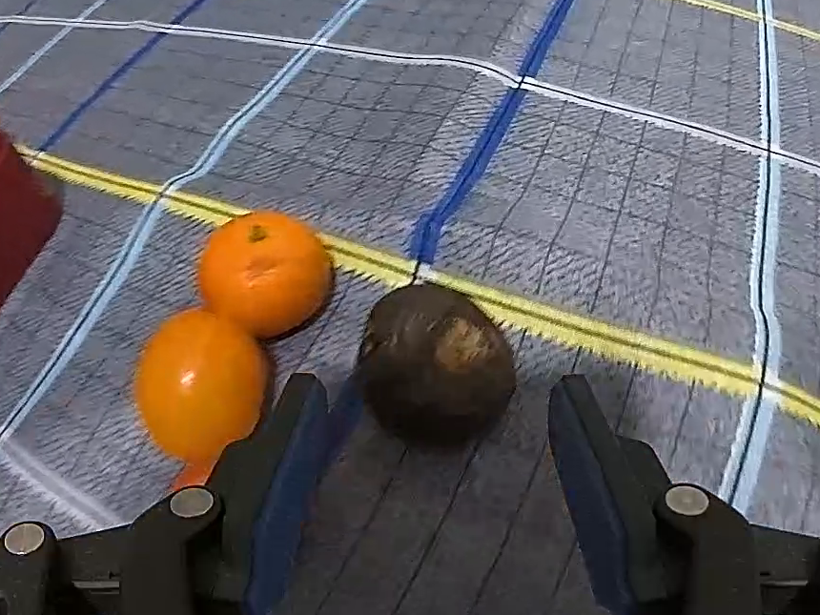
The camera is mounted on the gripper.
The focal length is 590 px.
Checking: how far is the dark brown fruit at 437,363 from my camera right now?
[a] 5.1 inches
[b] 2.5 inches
[a] 5.1 inches
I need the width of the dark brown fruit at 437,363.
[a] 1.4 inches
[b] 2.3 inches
[a] 1.4 inches
